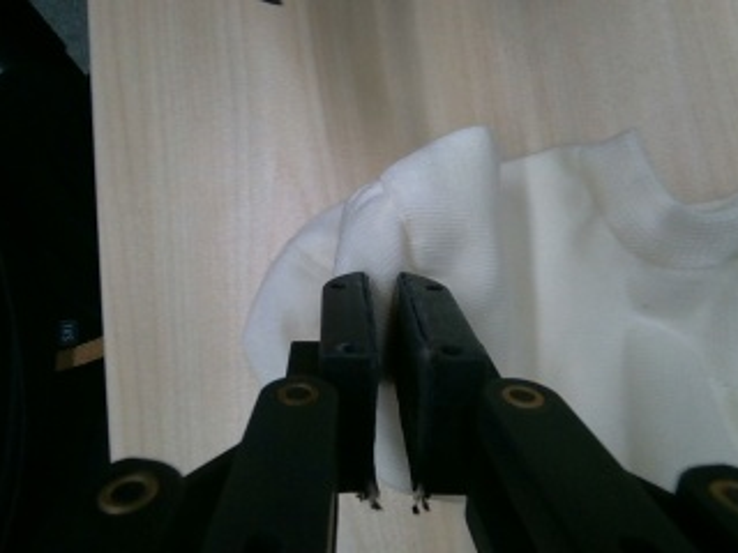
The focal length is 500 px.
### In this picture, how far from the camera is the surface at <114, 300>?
~6.5 in

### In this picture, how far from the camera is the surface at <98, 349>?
~10.3 in

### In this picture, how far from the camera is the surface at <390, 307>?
~3.7 in

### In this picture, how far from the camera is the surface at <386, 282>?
~3.8 in

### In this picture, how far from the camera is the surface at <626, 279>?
~5.6 in

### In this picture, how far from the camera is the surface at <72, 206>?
~10.8 in

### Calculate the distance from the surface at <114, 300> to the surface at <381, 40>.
~4.9 in

